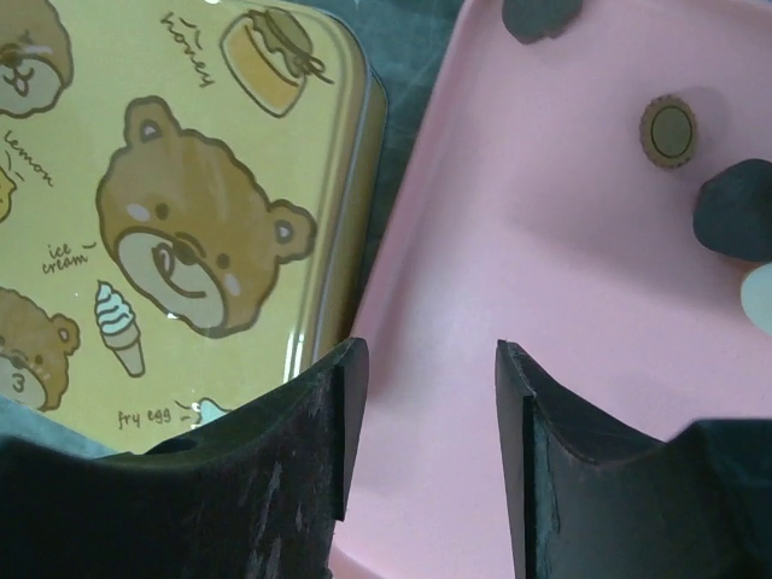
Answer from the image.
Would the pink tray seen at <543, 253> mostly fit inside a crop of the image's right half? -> Yes.
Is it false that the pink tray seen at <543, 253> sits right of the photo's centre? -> No.
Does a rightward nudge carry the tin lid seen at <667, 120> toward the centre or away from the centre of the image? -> Away from the centre.
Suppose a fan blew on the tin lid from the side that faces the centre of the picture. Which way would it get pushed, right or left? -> Right.
